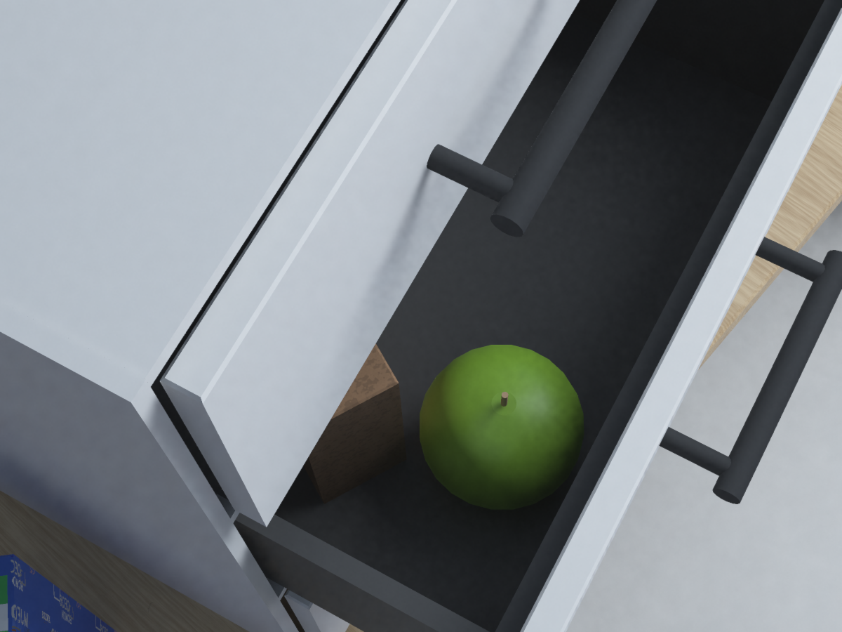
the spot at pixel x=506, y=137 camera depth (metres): 0.650
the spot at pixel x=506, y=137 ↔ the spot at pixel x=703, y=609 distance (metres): 1.006
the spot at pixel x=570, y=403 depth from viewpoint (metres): 0.551
